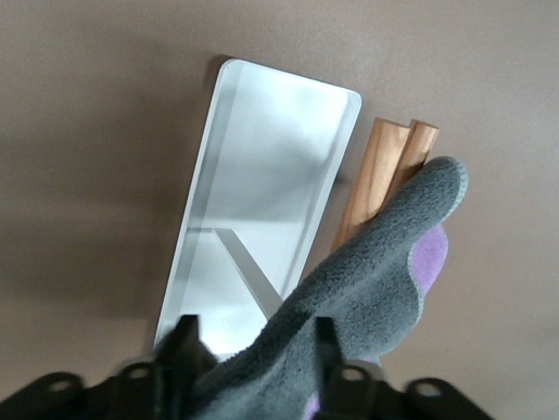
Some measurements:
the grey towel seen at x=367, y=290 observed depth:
7.4 in
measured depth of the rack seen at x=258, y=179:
11.8 in
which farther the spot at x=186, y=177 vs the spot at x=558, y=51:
the spot at x=558, y=51
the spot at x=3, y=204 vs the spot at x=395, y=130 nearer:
the spot at x=395, y=130
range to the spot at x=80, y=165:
9.7 in
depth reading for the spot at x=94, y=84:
9.1 in
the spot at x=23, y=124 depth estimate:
8.8 in
